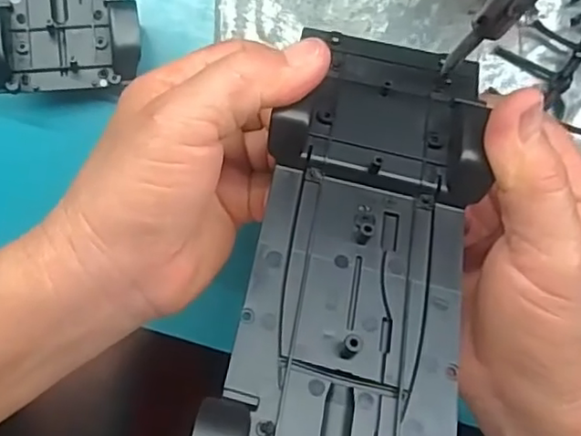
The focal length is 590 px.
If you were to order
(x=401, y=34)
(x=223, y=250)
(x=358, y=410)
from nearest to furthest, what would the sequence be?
(x=358, y=410) → (x=223, y=250) → (x=401, y=34)

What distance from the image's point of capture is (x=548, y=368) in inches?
8.86

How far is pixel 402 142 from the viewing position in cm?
22.7

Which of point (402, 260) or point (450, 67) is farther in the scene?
point (450, 67)

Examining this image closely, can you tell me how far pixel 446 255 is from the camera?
0.213 m

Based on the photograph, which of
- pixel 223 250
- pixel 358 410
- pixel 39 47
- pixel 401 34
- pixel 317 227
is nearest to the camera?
pixel 358 410

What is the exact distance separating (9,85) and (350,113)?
0.174 metres

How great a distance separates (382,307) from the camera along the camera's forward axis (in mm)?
200

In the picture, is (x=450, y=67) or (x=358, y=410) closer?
(x=358, y=410)

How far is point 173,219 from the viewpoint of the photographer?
0.642 ft

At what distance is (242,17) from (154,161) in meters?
0.152

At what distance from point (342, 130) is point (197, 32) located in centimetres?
13.5

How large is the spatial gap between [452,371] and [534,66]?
0.193m

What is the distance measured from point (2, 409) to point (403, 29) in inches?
10.32

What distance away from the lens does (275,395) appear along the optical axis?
182mm

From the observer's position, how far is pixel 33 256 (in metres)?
0.193

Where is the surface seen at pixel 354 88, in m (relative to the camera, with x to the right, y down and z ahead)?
(0.024, -0.051, 0.235)

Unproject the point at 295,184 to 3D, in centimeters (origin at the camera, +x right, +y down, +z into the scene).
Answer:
(0.1, -1.2, 21.5)

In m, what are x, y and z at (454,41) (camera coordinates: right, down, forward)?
(0.084, -0.093, 0.321)

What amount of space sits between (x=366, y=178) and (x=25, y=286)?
125mm

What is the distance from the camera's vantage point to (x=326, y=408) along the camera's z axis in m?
0.185

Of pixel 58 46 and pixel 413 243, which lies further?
pixel 58 46

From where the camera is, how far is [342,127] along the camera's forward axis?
225 mm
